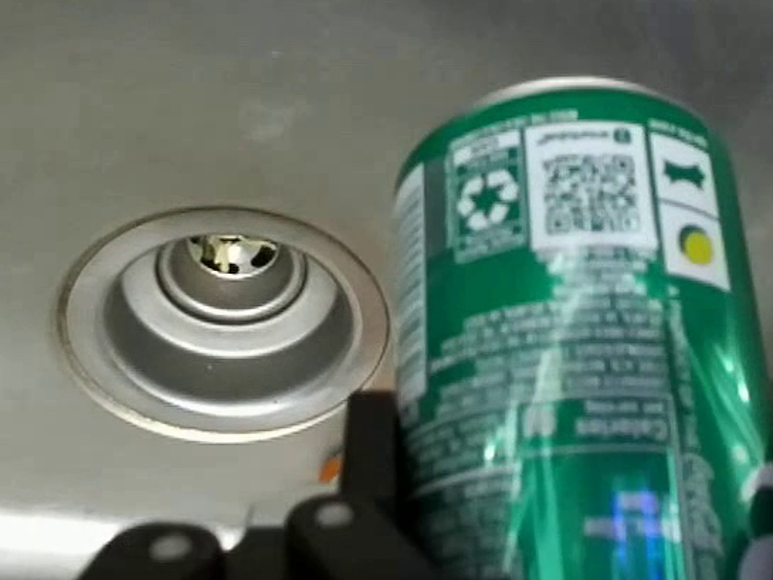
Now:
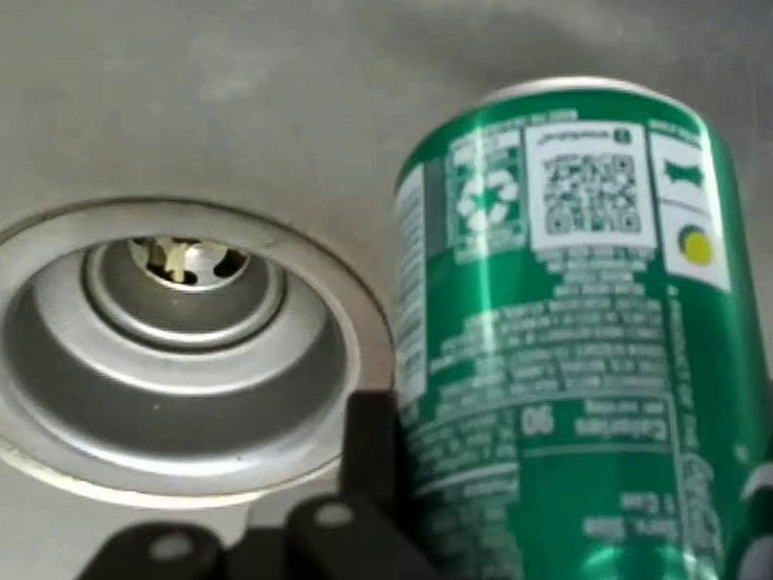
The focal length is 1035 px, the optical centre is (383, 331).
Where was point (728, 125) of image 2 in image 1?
hidden
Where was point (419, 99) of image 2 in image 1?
[396, 136]
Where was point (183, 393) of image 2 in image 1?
[230, 356]
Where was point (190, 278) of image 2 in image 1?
[233, 268]
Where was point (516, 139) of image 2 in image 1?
moved
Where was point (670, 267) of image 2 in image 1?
moved
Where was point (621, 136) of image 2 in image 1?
moved
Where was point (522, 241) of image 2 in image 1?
moved
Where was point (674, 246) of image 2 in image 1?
moved
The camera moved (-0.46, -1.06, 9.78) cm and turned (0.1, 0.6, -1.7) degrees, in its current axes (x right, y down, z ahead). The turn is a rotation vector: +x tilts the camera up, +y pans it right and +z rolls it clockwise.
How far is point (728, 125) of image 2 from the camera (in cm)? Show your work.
Match in image 1: hidden, so can't triangulate
Depth by eye ≈ 21.7 cm
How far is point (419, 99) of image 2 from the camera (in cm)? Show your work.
Match in image 1: (396, 136)
Lens distortion: small
Without the rotation = (396, 136) rotated by (-0.1, -0.6, 1.7) degrees = (391, 138)
Parallax in y = 138 - 99 = 39 px
Pixels from centre = 138 - 331 = -193 px
Depth = (focal length * move down - pixels from centre * move ahead) / parallax = (1035 * (-1.06) - (-193) * 9.78) / 39 = (-1097.1 - (-1887.54)) / 39 = 790.44 / 39 = 20.3 cm
